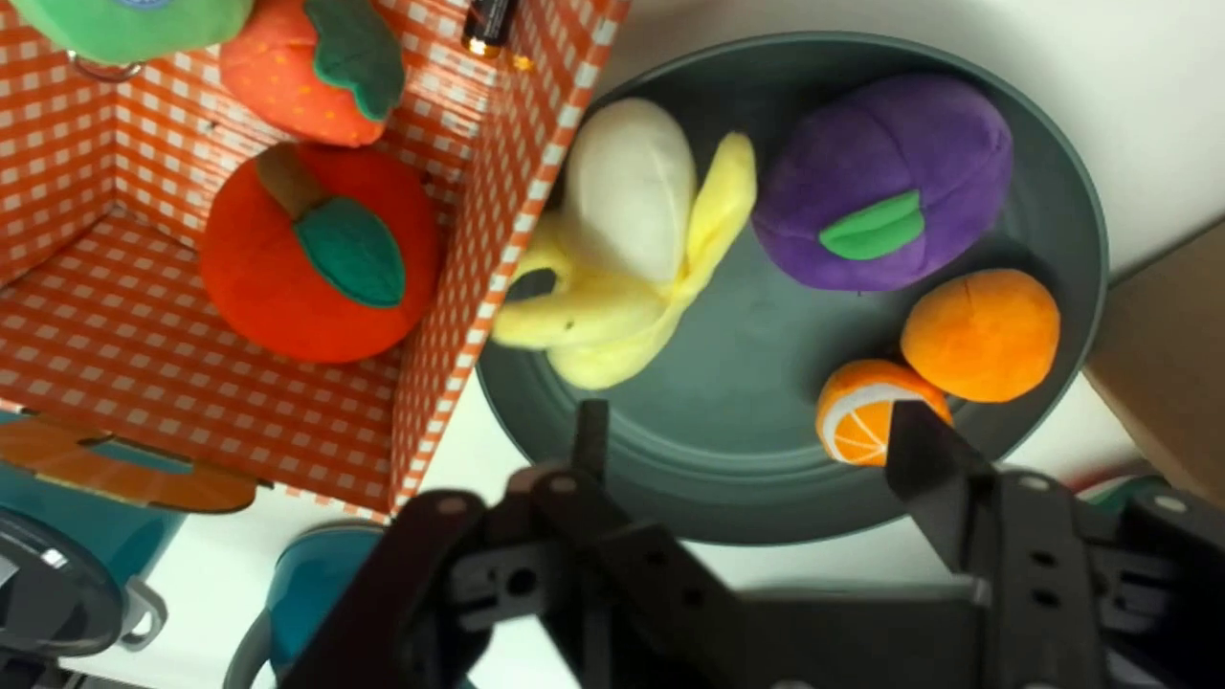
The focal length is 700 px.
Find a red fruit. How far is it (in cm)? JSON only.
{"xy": [320, 254], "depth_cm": 22.1}
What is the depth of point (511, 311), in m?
0.216
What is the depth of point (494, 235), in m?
0.203
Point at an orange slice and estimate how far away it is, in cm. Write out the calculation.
Position in the image: (871, 411)
Edges: (821, 441), (922, 378)
Size in the image = sqrt((922 - 821)^2 + (441 - 378)^2) = 119 px
Actual size: about 5.2 cm
Distance = focal length * actual size / size in the image = 700 * 5.2 / 119 = 30.6 cm
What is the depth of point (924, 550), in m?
0.418
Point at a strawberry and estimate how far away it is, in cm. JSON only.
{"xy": [306, 71], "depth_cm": 20.8}
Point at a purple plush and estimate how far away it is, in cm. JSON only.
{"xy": [886, 181], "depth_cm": 21.4}
